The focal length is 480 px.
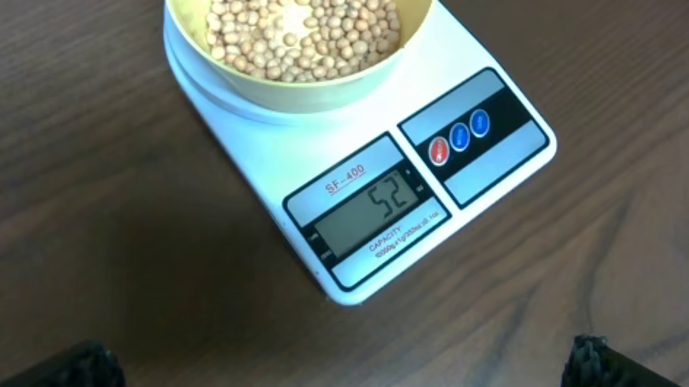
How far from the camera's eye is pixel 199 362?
0.733 feet

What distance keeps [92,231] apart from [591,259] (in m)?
0.26

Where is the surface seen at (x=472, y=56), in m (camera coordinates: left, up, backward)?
(-0.072, 0.077, -0.268)

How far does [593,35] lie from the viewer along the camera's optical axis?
30.5cm

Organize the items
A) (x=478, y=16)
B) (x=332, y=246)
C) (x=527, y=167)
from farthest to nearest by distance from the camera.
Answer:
1. (x=478, y=16)
2. (x=527, y=167)
3. (x=332, y=246)

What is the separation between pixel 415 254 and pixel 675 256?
0.479ft

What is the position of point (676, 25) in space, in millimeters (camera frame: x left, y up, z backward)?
(-219, 111, -312)

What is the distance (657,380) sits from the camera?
0.254 feet

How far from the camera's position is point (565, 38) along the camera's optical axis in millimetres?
303

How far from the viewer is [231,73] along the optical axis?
207 millimetres

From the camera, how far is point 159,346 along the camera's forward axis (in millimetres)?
225

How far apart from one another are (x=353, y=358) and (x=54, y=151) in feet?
0.65

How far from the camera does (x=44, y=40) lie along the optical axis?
28.6 cm

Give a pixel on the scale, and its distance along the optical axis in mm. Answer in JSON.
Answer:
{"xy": [488, 161], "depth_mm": 251}

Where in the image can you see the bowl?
(298, 73)

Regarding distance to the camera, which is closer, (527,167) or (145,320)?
(145,320)

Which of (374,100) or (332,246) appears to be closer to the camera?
(332,246)

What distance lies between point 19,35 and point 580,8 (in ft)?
1.16

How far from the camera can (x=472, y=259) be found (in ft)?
0.81

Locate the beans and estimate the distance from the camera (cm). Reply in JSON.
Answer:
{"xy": [299, 15], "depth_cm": 23.7}
